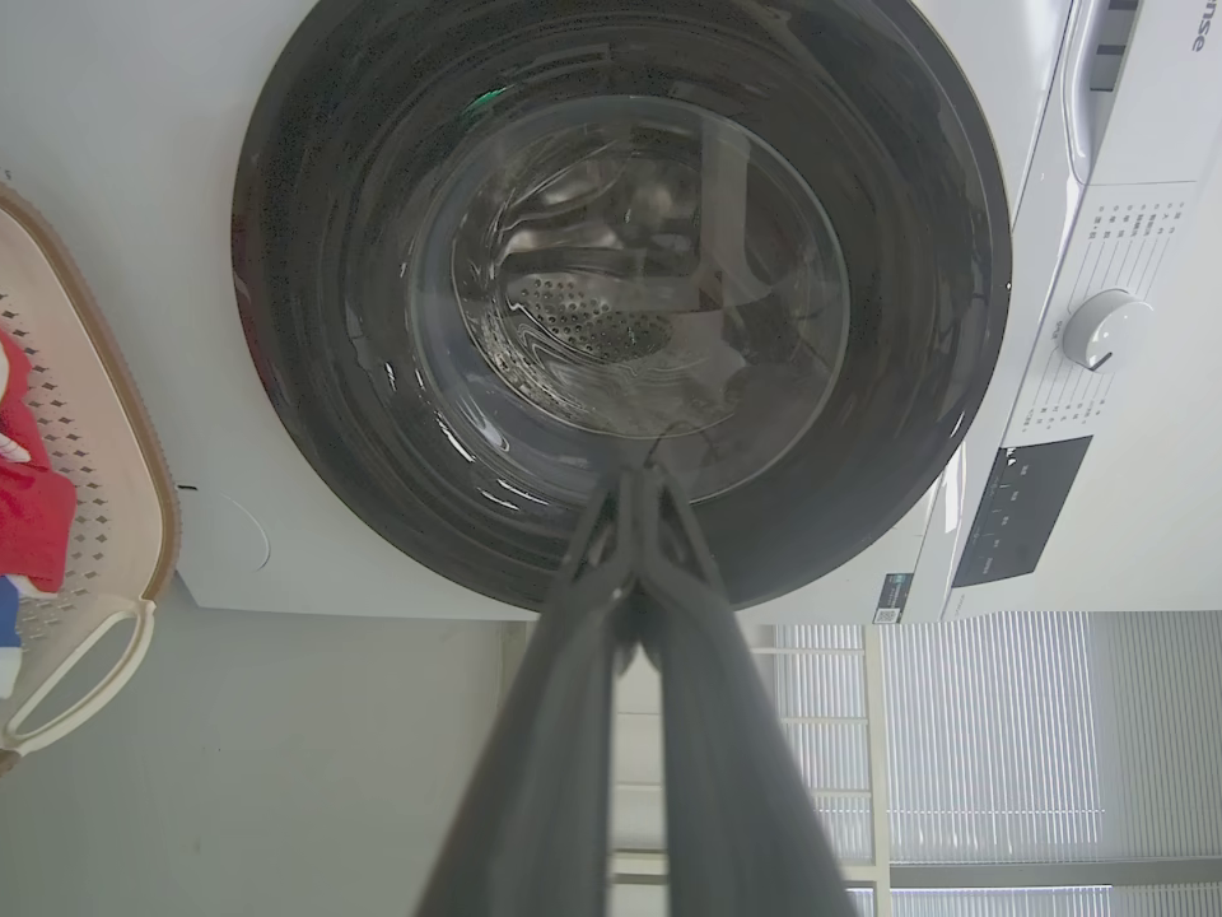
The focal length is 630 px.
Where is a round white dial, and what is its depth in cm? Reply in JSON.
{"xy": [1105, 329], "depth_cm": 42.6}
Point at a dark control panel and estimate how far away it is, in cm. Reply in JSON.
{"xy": [1018, 508], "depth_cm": 51.9}
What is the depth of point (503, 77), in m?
0.34
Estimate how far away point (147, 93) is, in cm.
36.9
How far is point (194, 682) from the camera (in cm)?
65.6
